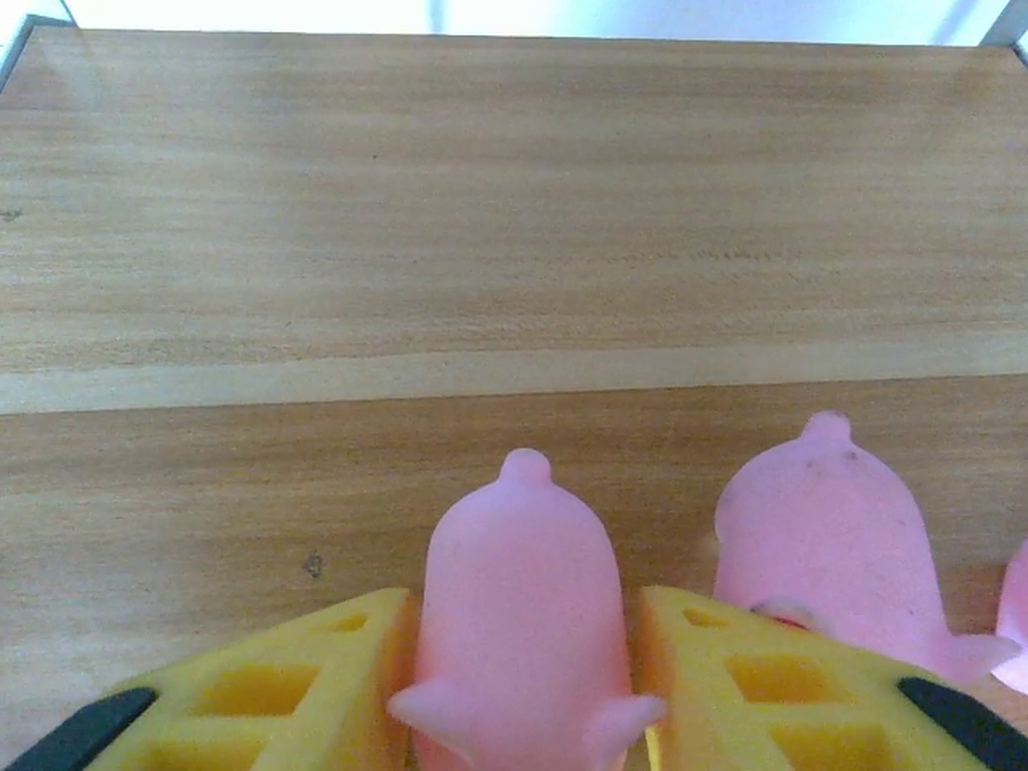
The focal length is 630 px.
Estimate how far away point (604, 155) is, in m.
0.159
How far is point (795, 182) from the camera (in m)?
0.159
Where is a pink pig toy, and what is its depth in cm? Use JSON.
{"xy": [522, 683], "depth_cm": 7.1}
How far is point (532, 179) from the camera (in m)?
0.152
